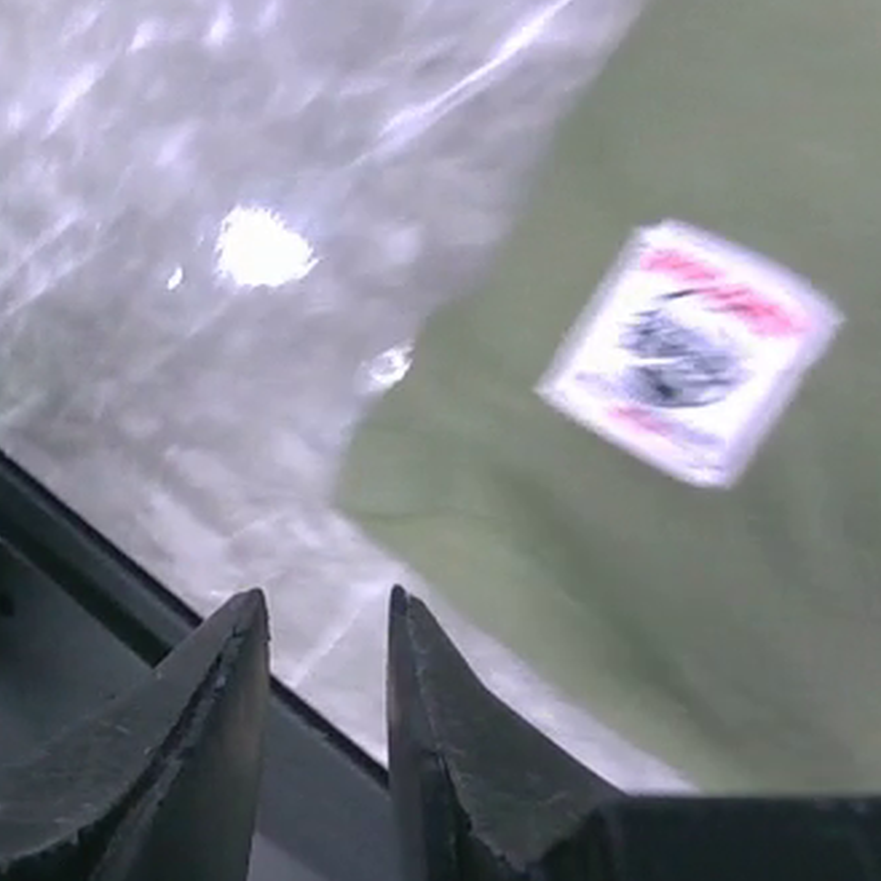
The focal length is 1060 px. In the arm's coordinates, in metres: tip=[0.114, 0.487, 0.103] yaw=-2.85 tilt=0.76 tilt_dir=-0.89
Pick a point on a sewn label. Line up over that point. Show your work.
Sewn label: at (689, 352)
Spot straight below the gripper: (480, 502)
Offset right in the picture ≈ 0.043 m
Offset up in the picture ≈ 0.034 m
Picture right, in the arm's axes = (cos(yaw), sin(yaw)) = (cos(-2.85), sin(-2.85)) = (-0.958, -0.287)
Picture up, in the arm's axes = (-sin(yaw), cos(yaw)) = (0.287, -0.958)
Move = offset right * picture right + offset up * picture up = 0.043 * (-0.958, -0.287) + 0.034 * (0.287, -0.958) = (-0.031, -0.045) m
New position = tip + move = (0.114, 0.487) + (-0.031, -0.045) = (0.083, 0.442) m
Length of the move = sqrt((-0.031)^2 + (-0.045)^2) = 0.055 m
Already lined up (within 0.02 m)? 0.055 >= 0.02, so no
